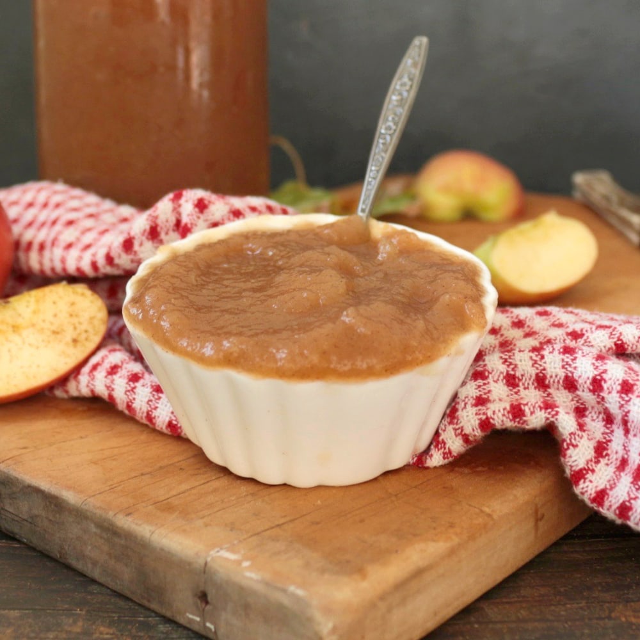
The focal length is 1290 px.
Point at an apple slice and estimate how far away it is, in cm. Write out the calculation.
Position in the image: (539, 258)
Endpoints: (491, 274), (595, 239)
Apparent size = √((595 - 491)² + (274 - 239)²) = 110 px
Real size ≈ 4.7 cm
Distance from the camera = focal length × real size / apparent size = 1290 × 4.7 / 110 = 55.1 cm
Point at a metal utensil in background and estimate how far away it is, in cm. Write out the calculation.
Position in the image: (393, 120)
Endpoints: (361, 216), (422, 36)
Apparent size = √((422 - 361)² + (216 - 36)²) = 190 px
Real size ≈ 7.5 cm
Distance from the camera = focal length × real size / apparent size = 1290 × 7.5 / 190 = 50.9 cm
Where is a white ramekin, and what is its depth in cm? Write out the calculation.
Position in the image: (308, 408)
Endpoints: (160, 383), (447, 406)
Apparent size = √((447 - 160)² + (406 - 383)²) = 288 px
Real size ≈ 9.1 cm
Distance from the camera = focal length × real size / apparent size = 1290 × 9.1 / 288 = 40.8 cm
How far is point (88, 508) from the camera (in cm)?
40.5
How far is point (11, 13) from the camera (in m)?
0.778
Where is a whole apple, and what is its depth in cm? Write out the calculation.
Position in the image: (467, 187)
Endpoints: (416, 182), (523, 194)
Apparent size = √((523 - 416)² + (194 - 182)²) = 108 px
Real size ≈ 5.9 cm
Distance from the camera = focal length × real size / apparent size = 1290 × 5.9 / 108 = 70.5 cm
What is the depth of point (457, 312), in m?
0.409
